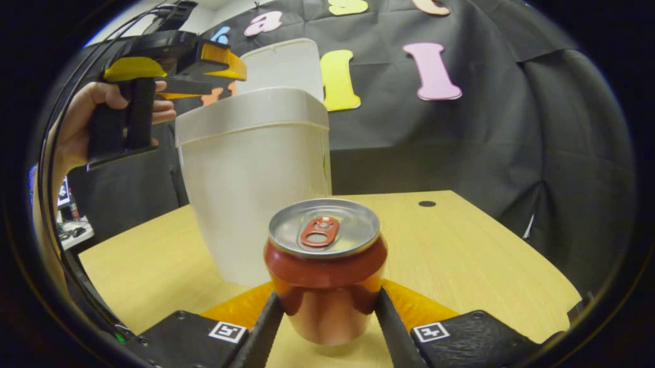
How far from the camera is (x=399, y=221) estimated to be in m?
0.458

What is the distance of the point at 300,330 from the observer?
0.341 feet

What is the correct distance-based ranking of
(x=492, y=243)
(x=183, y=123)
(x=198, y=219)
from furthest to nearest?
(x=492, y=243) > (x=198, y=219) > (x=183, y=123)

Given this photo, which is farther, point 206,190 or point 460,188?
point 460,188

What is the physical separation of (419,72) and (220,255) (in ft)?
2.653

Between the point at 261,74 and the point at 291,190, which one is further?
the point at 261,74

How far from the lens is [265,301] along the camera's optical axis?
0.098 m

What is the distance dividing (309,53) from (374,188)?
54.8cm

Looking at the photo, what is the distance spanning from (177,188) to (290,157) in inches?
43.55

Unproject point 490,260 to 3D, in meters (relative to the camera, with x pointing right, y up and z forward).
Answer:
(0.275, -0.143, 0.237)

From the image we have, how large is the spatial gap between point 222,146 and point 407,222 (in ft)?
1.384

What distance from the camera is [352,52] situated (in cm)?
62.5

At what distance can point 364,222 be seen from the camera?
3.80 inches

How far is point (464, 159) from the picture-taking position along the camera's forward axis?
0.593m

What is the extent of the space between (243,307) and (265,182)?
15.1 cm

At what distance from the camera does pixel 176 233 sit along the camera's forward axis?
45.8cm

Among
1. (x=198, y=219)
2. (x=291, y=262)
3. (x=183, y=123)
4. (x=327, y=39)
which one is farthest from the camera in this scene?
(x=327, y=39)

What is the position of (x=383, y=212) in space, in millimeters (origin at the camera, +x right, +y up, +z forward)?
(151, -88, 528)

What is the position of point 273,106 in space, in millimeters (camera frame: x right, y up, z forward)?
(-57, 93, 194)

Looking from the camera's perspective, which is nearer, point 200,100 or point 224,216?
point 224,216

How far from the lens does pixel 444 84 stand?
0.539 metres

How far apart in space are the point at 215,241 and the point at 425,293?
0.302 meters

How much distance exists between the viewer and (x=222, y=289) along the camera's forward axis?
247mm
